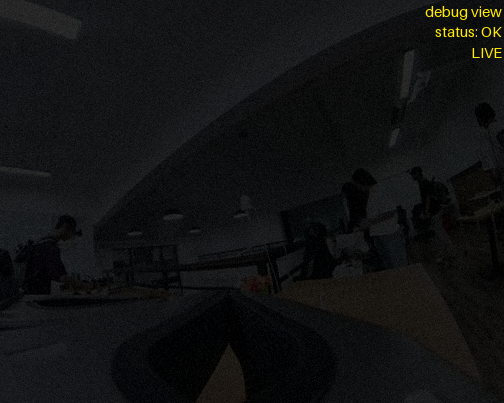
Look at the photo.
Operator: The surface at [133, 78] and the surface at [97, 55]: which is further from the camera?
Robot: The surface at [133, 78]
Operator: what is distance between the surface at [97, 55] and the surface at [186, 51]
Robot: 1.20 m
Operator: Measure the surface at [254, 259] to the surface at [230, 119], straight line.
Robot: 1.17 m
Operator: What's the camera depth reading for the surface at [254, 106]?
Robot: 1.42 m
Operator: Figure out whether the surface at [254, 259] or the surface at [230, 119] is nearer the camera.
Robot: The surface at [254, 259]
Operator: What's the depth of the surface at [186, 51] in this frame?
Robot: 1.86 m
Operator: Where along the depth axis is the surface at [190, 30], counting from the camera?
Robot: 1.62 m
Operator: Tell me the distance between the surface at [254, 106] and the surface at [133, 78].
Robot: 2.05 m
